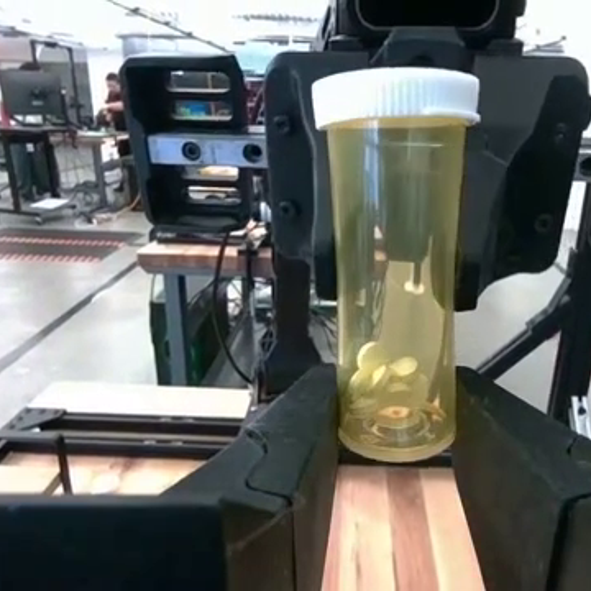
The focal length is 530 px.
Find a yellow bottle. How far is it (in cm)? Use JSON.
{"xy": [394, 114], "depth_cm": 9.1}
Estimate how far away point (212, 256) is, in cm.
167.8
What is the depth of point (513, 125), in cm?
13.6
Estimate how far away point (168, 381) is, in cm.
212.4
